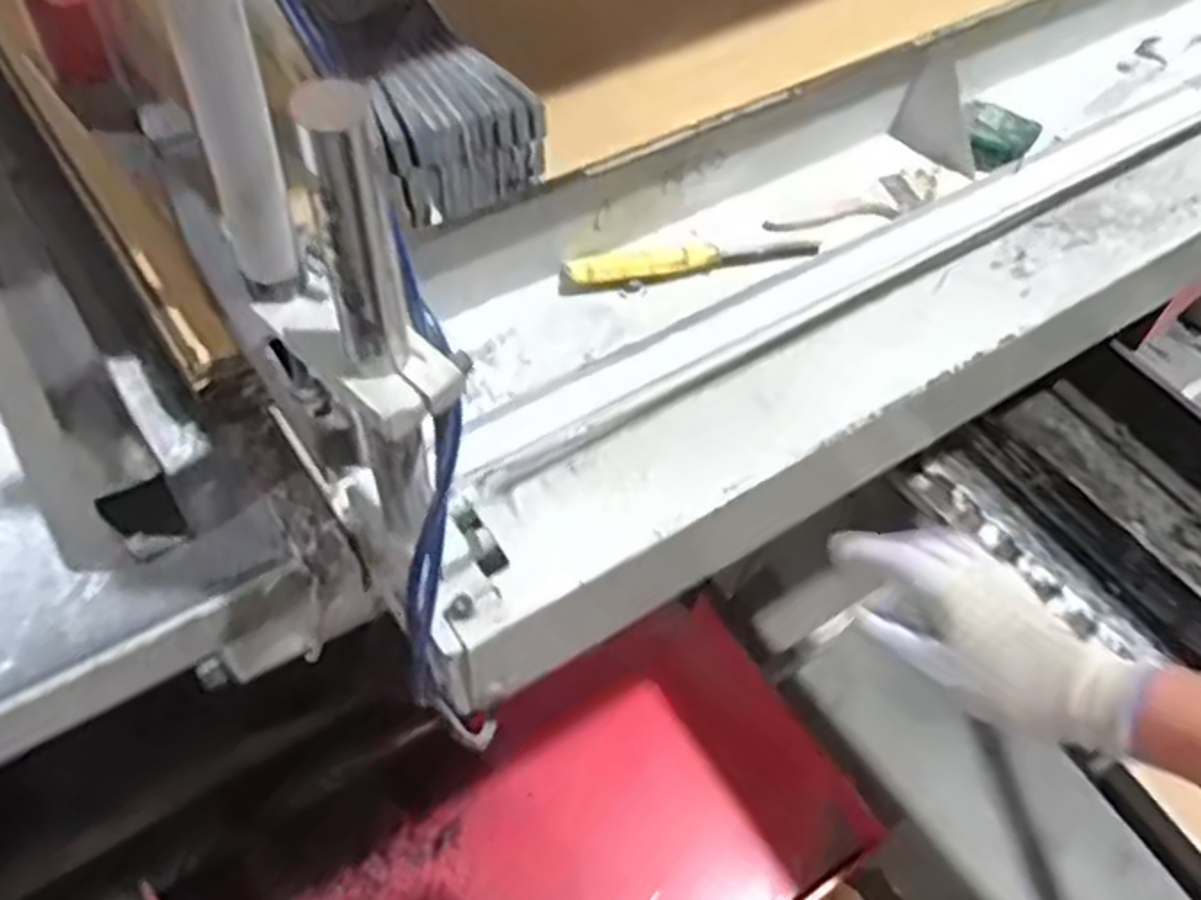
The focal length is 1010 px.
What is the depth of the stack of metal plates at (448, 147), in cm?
71.2
